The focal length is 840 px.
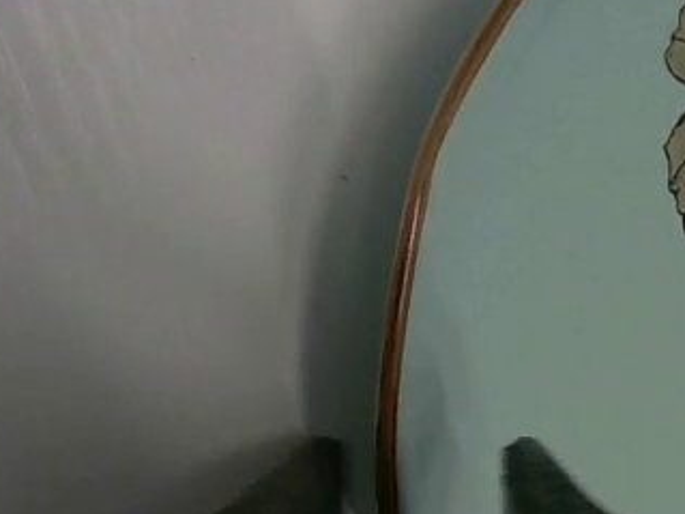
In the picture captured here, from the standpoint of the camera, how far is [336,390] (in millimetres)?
147

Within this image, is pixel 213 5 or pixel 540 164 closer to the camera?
pixel 213 5

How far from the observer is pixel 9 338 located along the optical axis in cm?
11.5

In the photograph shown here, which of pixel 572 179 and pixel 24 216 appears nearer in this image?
pixel 24 216

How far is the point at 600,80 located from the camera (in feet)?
0.56

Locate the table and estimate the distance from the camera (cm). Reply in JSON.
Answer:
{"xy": [44, 160], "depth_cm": 11.6}

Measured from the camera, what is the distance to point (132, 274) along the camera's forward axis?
0.12 meters

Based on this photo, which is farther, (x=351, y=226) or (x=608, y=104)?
(x=608, y=104)

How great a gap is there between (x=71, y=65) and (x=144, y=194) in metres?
0.02

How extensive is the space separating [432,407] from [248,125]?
0.06 m

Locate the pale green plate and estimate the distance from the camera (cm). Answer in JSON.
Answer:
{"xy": [664, 377], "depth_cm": 20.3}

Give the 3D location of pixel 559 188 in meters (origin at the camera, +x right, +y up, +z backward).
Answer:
(0.043, 0.014, -0.167)

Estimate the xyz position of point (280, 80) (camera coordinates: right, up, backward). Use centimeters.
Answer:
(-0.9, 2.7, -13.6)

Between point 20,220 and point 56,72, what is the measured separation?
2.0 centimetres

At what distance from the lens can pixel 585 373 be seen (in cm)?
18.5

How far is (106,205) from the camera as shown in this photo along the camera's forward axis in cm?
12.1

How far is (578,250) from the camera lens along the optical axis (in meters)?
0.17

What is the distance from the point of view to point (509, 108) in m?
0.15

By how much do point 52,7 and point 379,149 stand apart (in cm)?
5.5
